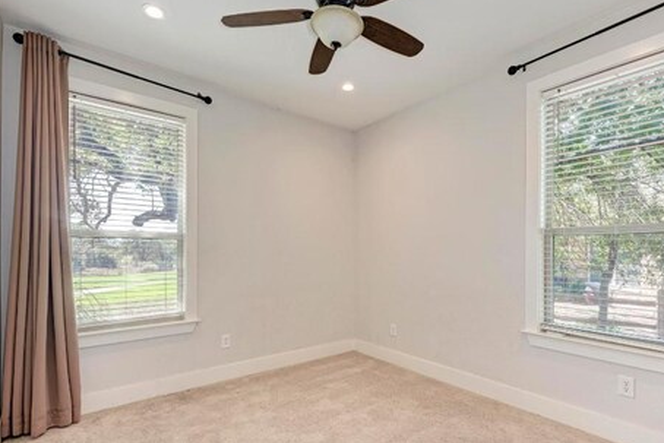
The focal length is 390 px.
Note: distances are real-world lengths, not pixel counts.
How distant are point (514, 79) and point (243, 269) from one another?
9.14 ft

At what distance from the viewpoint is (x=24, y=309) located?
2424mm

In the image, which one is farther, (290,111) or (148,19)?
(290,111)

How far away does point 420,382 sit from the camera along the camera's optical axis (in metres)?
3.32

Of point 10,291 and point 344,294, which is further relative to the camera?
point 344,294

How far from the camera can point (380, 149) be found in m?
4.24

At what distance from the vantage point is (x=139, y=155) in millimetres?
3145

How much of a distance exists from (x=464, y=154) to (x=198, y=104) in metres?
2.34

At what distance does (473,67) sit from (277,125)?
6.19ft

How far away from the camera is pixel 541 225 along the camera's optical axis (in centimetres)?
276

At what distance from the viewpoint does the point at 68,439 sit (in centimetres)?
235

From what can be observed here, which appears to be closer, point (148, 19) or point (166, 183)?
point (148, 19)

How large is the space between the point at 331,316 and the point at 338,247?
2.55ft

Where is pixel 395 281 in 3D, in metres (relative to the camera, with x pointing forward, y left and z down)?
(3.97, -0.67, 0.63)

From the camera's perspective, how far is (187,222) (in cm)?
333

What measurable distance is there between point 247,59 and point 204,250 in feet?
5.28

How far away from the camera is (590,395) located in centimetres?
239

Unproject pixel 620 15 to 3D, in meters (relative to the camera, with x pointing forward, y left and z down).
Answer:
(2.39, -1.76, -1.25)

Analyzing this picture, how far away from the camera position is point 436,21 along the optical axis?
2.54m

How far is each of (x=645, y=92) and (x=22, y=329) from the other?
4075mm

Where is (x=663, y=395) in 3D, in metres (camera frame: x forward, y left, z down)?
(2.08, -1.89, 0.99)

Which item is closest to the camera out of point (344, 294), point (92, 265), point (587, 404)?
point (587, 404)

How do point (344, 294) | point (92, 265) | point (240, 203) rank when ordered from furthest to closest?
point (344, 294), point (240, 203), point (92, 265)
